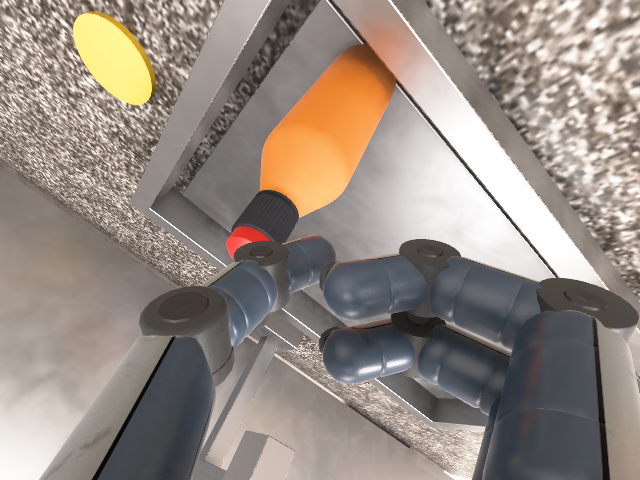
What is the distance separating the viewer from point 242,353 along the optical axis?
2.934 ft

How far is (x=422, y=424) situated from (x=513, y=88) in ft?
3.215

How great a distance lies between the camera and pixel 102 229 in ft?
2.621

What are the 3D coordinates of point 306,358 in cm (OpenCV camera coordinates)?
(-3.8, 33.4, 93.0)

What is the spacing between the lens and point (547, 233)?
0.295 metres

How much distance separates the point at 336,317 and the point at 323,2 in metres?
0.545

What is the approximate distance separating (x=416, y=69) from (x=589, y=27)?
124 mm

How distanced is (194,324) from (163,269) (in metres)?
0.852

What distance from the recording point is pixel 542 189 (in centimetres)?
28.6

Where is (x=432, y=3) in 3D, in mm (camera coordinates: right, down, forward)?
(87, -183, 256)

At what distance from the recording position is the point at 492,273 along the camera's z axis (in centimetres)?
7.8

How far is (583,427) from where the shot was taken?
4.3cm

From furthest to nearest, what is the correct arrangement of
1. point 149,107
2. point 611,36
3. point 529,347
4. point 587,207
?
1. point 149,107
2. point 587,207
3. point 611,36
4. point 529,347

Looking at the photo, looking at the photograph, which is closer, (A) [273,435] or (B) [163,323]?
(B) [163,323]

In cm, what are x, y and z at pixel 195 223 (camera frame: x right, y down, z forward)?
(-21.2, -2.8, 56.1)

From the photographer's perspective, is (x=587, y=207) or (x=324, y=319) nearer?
(x=587, y=207)

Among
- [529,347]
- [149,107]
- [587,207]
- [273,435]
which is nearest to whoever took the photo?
[529,347]

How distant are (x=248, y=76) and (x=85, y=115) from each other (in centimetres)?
32.1

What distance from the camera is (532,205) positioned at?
0.281 meters

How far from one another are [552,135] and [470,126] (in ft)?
0.324

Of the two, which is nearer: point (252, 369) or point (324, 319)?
point (324, 319)

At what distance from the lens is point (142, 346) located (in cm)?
6.9

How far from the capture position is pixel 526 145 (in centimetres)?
30.1
